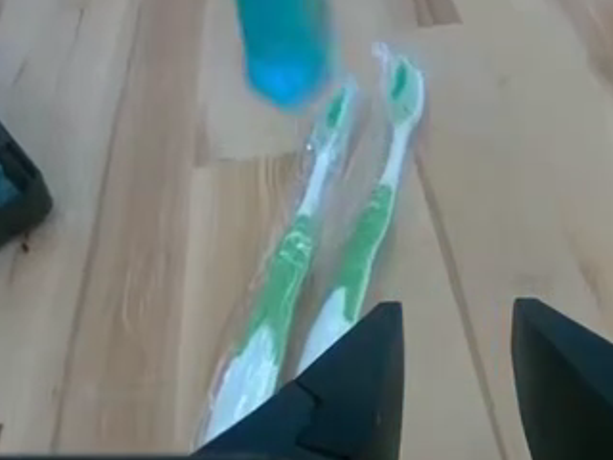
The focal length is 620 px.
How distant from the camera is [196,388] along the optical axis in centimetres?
19.1

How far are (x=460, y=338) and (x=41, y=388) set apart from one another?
0.13m

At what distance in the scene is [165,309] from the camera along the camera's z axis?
8.32 inches

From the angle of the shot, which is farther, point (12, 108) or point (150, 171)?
point (12, 108)

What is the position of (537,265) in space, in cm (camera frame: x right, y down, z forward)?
(7.7, 1.2, 19.8)

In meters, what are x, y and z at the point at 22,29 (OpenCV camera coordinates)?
(-0.148, -0.106, 0.350)

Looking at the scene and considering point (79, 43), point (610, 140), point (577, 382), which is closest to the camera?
point (577, 382)

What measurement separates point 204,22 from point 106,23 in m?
0.05

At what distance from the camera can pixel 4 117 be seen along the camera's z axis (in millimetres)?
297

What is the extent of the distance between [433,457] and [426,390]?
19 mm

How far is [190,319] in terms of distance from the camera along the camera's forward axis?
0.21 metres

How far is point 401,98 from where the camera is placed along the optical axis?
246mm

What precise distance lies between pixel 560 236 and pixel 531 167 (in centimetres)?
3.6

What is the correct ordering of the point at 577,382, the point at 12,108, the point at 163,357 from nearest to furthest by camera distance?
1. the point at 577,382
2. the point at 163,357
3. the point at 12,108

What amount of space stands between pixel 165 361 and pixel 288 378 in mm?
41

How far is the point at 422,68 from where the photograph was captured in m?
0.28

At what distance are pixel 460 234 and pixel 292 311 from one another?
65 mm

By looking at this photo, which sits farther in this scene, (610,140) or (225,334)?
(610,140)

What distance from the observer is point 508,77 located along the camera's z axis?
26.8cm

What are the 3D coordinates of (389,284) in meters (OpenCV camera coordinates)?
(0.028, 0.018, 0.203)

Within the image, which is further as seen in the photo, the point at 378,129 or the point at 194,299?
the point at 378,129

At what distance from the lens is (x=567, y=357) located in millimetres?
77

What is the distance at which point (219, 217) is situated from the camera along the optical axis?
236mm
